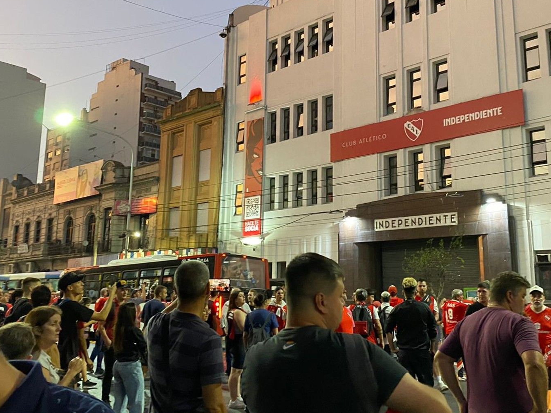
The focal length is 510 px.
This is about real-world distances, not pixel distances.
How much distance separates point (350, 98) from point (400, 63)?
314 centimetres

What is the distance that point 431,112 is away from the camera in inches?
915

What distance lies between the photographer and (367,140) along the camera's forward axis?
25324 millimetres

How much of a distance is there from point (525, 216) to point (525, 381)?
18.6 meters

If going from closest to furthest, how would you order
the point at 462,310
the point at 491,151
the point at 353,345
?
the point at 353,345
the point at 462,310
the point at 491,151

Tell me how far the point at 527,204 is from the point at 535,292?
43.7ft

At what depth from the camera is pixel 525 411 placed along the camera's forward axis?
335cm

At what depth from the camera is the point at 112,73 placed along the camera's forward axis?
6247 centimetres

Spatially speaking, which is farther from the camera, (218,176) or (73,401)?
(218,176)

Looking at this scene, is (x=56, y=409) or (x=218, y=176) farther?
(x=218, y=176)

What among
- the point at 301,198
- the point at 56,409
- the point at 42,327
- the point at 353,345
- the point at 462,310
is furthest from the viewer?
the point at 301,198

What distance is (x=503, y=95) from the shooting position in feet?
68.6

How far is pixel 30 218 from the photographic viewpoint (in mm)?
51126

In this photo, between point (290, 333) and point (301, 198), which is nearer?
point (290, 333)

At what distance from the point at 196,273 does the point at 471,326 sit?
6.94 feet

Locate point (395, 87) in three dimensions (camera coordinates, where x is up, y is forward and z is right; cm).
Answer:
(600, 2539, 604)

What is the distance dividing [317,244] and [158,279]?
9393mm

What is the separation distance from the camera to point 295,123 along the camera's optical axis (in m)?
29.4

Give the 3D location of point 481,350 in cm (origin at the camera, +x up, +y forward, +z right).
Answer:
(-105, 362, 150)

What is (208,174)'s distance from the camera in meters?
34.0

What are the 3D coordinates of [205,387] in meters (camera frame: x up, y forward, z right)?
(-1.17, 3.36, -0.45)

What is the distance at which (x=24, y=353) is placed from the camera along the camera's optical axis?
344 cm

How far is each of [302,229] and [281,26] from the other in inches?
505
